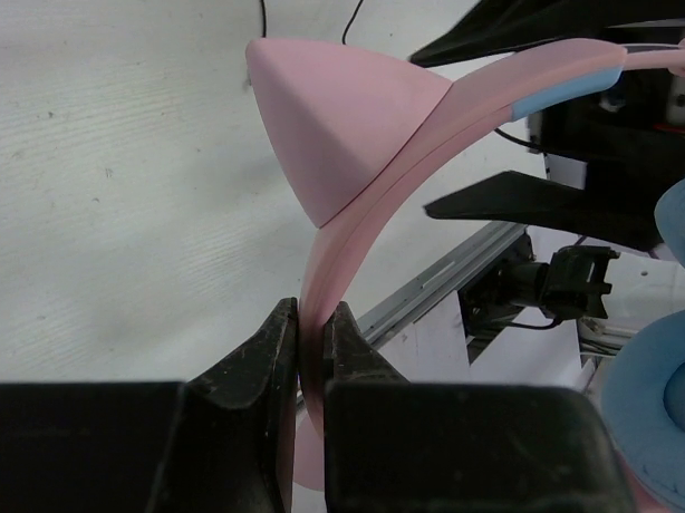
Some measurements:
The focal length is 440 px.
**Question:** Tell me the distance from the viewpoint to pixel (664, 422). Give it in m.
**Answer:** It's 0.161 m away.

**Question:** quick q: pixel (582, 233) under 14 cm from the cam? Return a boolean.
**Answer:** false

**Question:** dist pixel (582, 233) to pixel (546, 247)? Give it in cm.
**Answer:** Somewhere around 53.8 cm.

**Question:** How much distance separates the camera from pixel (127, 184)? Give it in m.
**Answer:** Estimated at 0.291 m.

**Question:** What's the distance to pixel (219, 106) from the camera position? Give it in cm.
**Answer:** The depth is 33.5 cm.

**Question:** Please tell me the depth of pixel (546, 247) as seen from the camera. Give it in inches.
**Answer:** Its depth is about 29.2 in.

